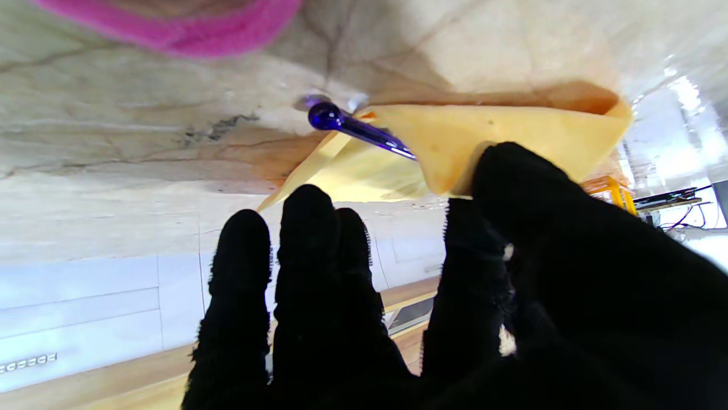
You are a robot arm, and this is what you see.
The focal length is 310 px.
Is it more than 0.12 metres from the camera to the spot at (429, 16)? no
Would you say the spot at (216, 377) lies more than 0.062 metres from where the camera is? yes
Compute the depth of the spot at (104, 288) in camera coordinates. (Unit: meters) 0.350
Which would the camera see as farther away: the spot at (251, 22) or the spot at (201, 384)? spot at (201, 384)
Find the distance between the spot at (492, 20) and the camera. (Unit: meters) 0.075
The spot at (290, 280) — depth (meters)? 0.094
How far does the spot at (492, 20) sit from the spot at (429, 16) (meters)? 0.017
